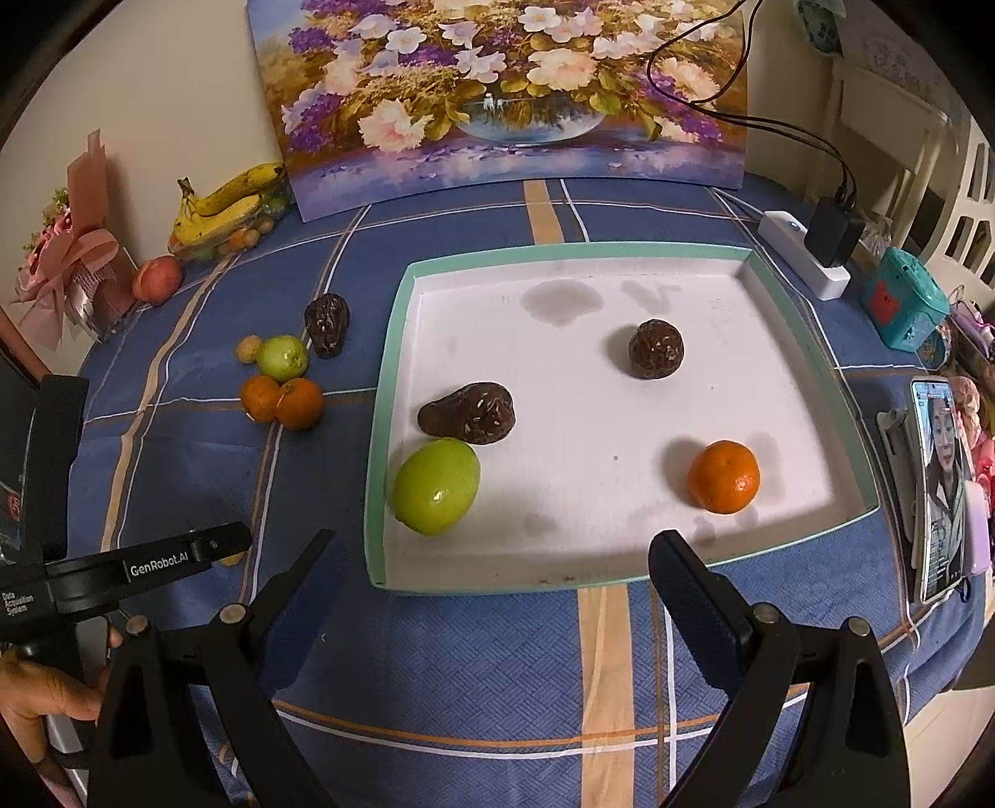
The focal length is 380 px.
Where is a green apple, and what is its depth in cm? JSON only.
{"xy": [436, 483], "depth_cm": 17.3}
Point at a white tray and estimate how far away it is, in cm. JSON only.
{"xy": [585, 478], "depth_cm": 20.0}
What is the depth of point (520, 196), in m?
0.357
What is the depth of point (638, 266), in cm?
26.9
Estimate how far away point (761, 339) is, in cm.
23.3
